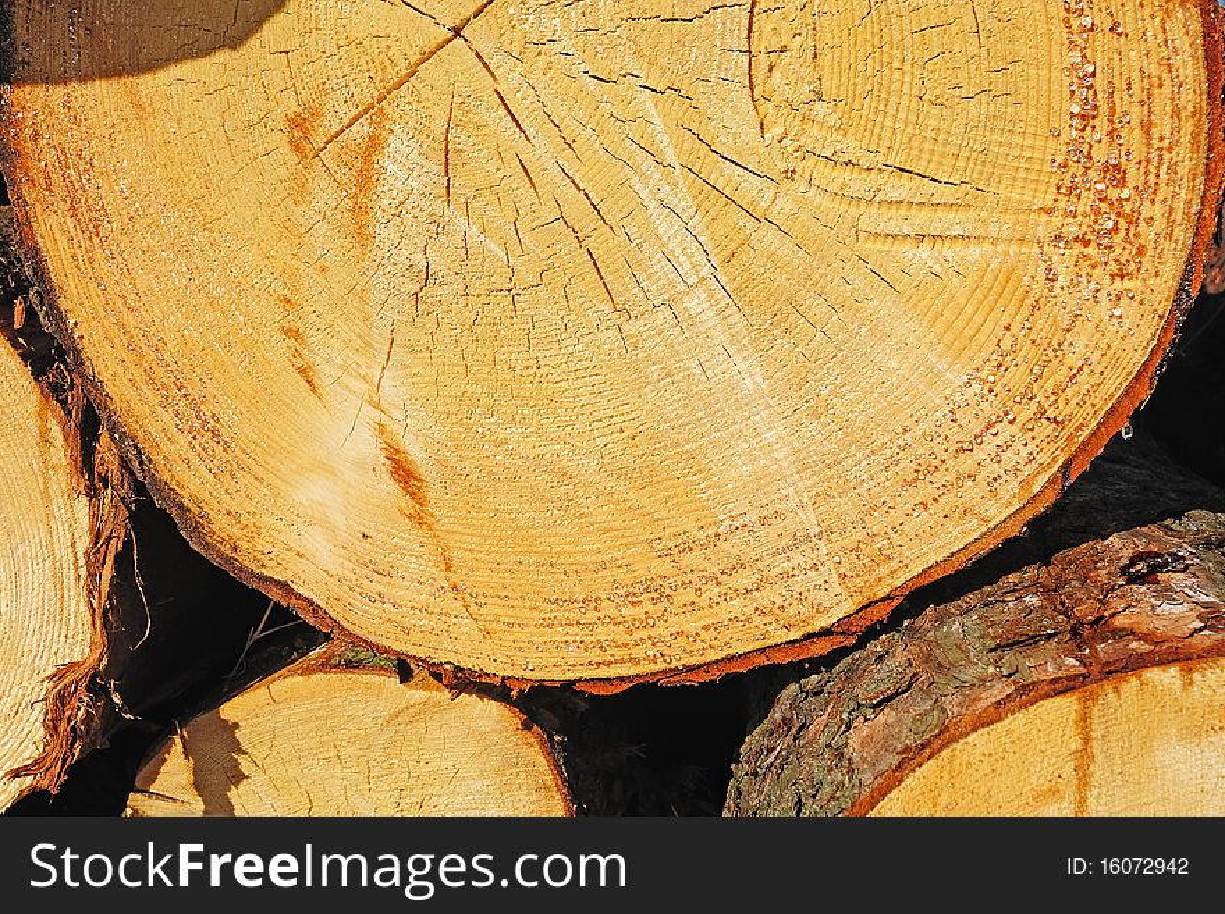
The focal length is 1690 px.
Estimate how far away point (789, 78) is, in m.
0.481
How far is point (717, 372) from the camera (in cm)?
50.3
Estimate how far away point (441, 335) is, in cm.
51.5
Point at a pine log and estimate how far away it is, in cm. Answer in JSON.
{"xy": [354, 750], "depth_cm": 59.7}
